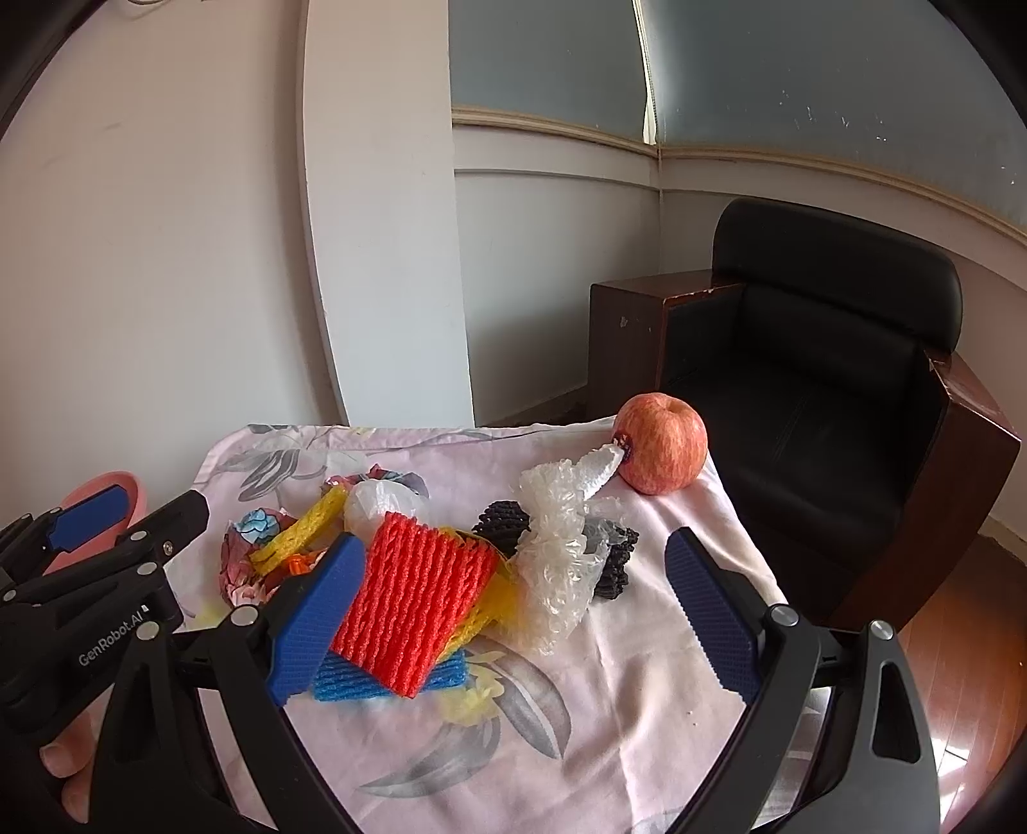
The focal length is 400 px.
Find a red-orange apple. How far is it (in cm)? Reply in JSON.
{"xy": [661, 435], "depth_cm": 28.1}
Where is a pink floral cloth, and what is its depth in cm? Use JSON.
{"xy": [597, 736], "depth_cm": 14.9}
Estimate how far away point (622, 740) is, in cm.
14.5
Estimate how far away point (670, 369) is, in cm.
76.9
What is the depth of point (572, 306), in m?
1.28
